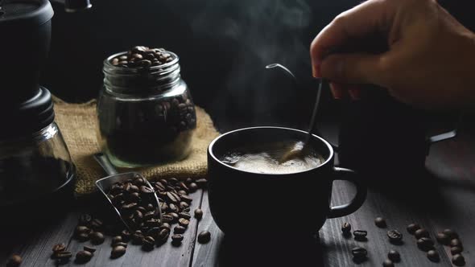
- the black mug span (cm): 11.3
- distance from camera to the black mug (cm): 56.2
